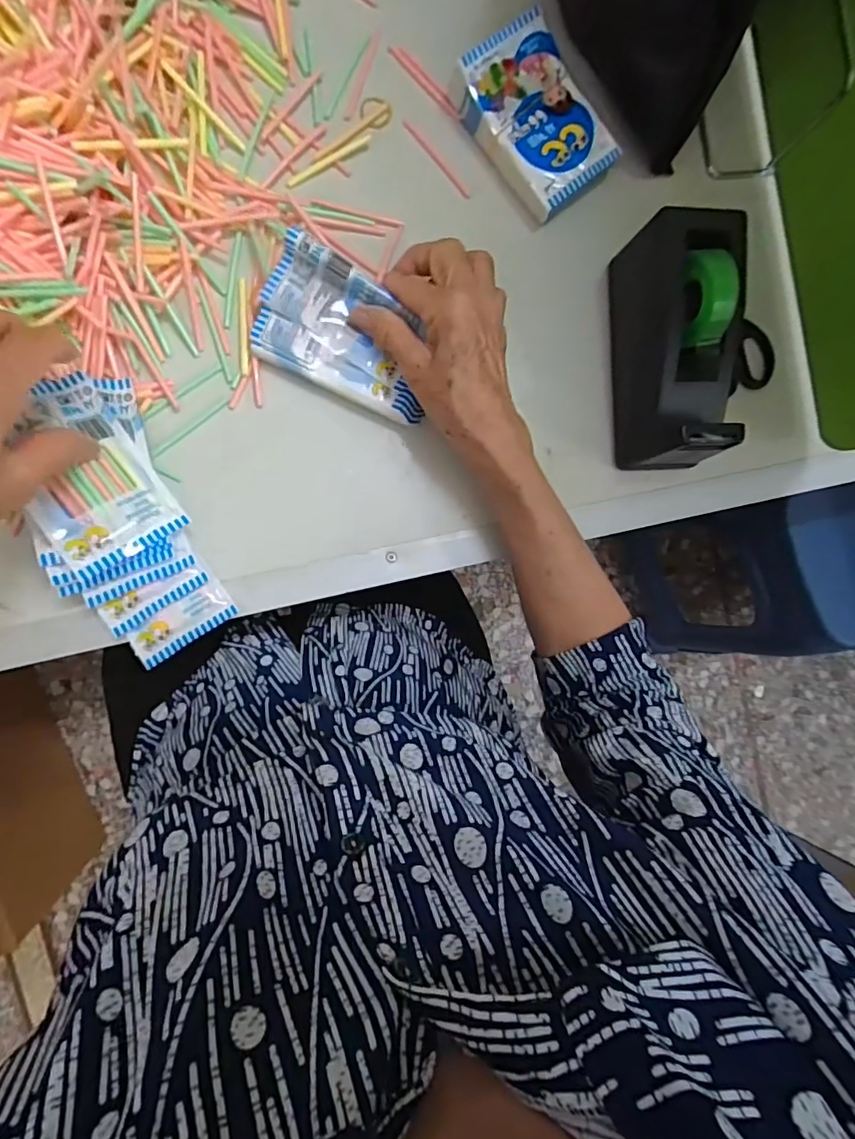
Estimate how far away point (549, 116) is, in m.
0.349
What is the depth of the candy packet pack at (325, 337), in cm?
34.3
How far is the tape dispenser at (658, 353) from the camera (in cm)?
35.8
